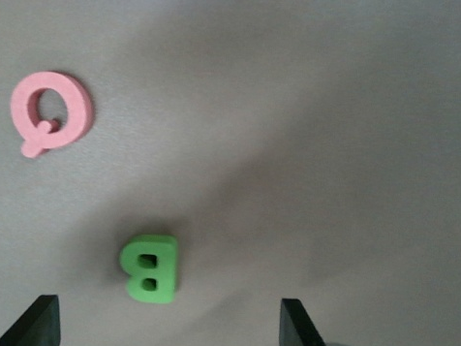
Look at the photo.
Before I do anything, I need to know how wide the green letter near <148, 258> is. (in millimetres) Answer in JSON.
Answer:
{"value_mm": 25}
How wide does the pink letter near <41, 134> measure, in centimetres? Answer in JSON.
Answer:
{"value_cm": 3.4}
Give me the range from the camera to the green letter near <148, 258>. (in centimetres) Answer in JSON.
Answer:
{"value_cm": 17.8}
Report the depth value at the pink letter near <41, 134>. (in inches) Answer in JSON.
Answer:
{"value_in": 6.3}
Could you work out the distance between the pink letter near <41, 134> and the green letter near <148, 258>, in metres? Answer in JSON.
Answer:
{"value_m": 0.074}
